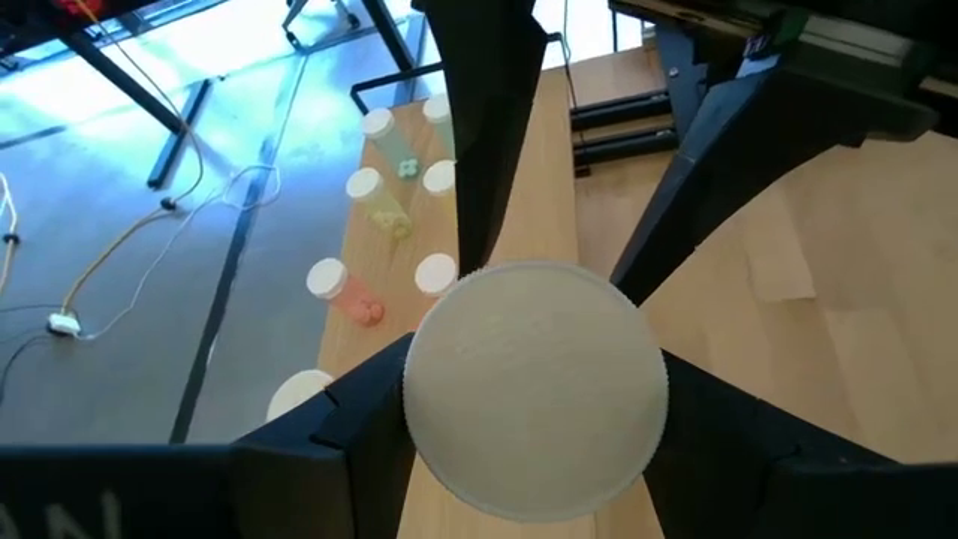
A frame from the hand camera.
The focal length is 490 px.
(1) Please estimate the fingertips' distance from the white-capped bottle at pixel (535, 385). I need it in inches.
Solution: Approximately 0.6 in.
